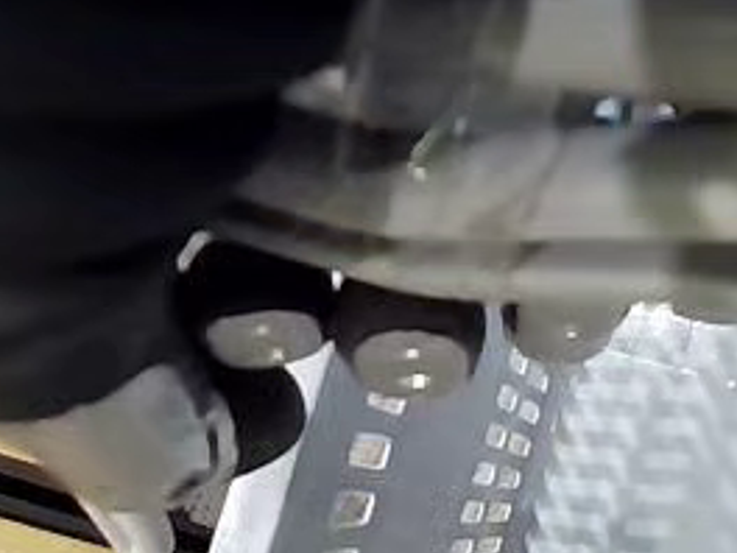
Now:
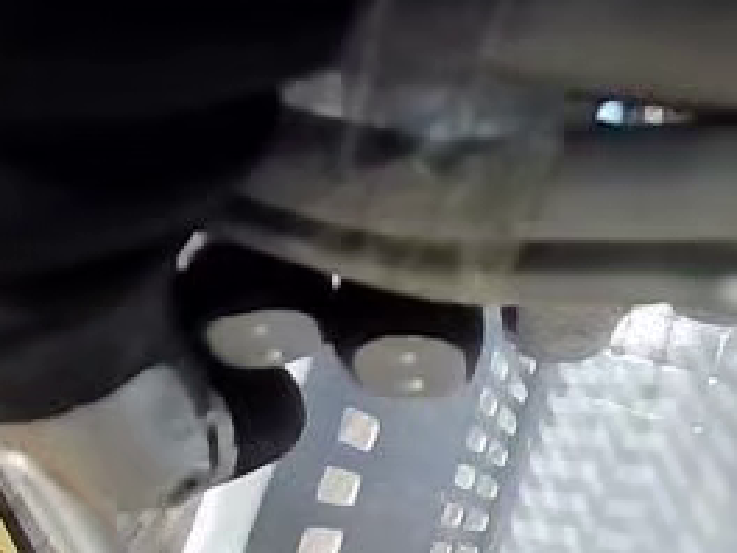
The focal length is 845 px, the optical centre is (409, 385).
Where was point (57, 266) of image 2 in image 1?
on the gripper
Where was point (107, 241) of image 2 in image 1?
on the gripper
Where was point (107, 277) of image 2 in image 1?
on the gripper
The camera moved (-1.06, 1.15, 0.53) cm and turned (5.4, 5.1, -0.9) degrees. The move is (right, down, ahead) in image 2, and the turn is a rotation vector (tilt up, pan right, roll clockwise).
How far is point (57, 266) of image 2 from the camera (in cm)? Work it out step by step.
In image 1: it moves with the camera, so can't triangulate
Depth ~ 6.3 cm
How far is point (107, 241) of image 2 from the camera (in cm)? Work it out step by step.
In image 1: it moves with the camera, so can't triangulate
Depth ~ 6.3 cm
